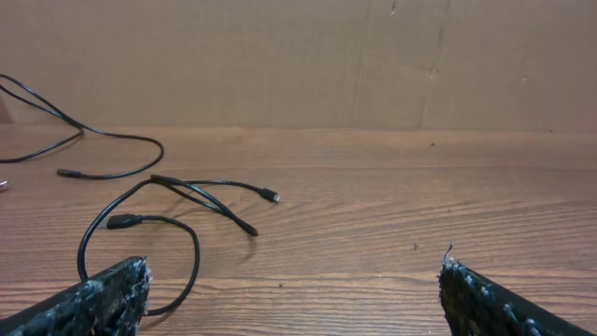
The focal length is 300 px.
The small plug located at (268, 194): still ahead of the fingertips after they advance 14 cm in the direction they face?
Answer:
yes
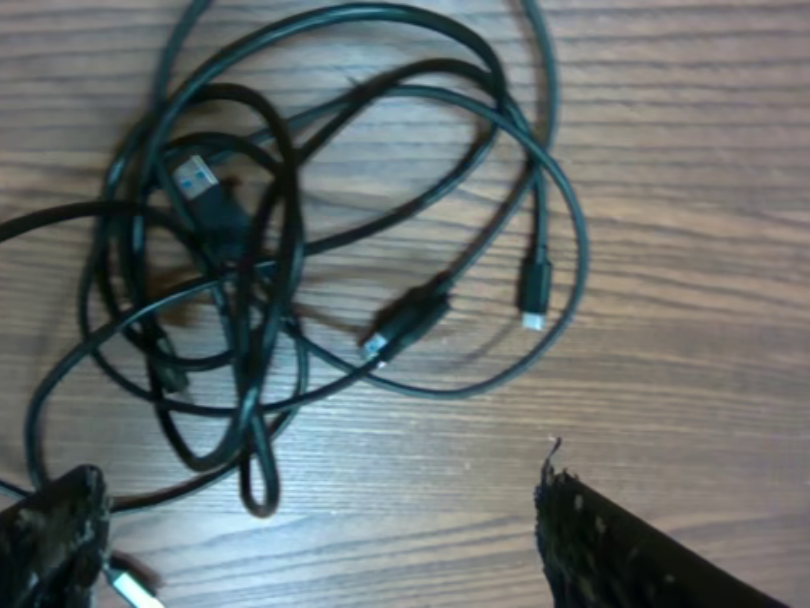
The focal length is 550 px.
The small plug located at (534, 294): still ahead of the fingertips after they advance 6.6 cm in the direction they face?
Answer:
yes
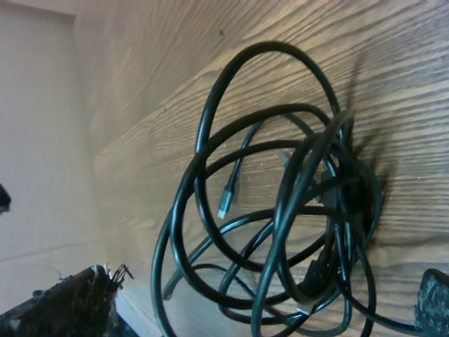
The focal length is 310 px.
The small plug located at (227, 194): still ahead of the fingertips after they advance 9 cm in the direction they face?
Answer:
yes
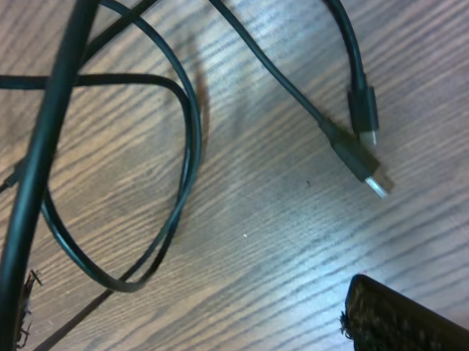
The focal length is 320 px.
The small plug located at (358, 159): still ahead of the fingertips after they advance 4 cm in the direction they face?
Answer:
yes
